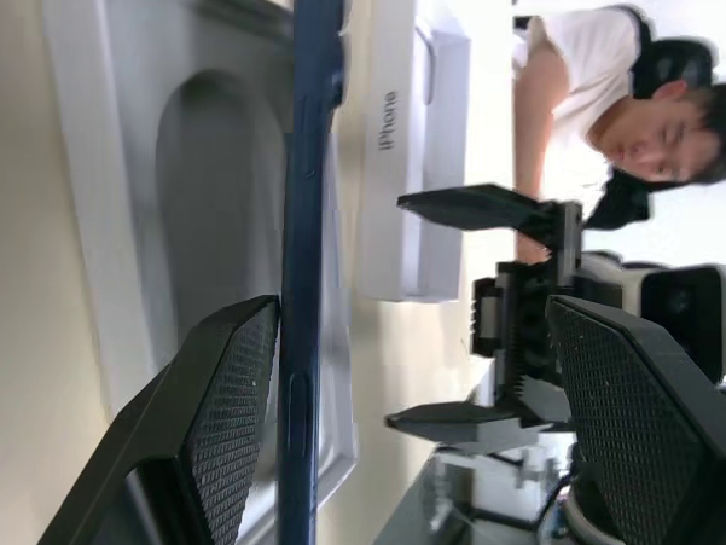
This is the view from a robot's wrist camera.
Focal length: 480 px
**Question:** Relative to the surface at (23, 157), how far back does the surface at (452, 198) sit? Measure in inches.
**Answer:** 3

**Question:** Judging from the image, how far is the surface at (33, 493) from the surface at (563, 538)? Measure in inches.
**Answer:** 13

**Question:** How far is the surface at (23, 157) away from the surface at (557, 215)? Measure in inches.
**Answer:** 7

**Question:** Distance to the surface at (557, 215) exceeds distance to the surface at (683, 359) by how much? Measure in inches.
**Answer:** 5

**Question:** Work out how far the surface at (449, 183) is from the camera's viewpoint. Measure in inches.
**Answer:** 12

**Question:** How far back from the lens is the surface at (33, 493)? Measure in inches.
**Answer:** 4

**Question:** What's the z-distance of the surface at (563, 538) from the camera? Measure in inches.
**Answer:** 13

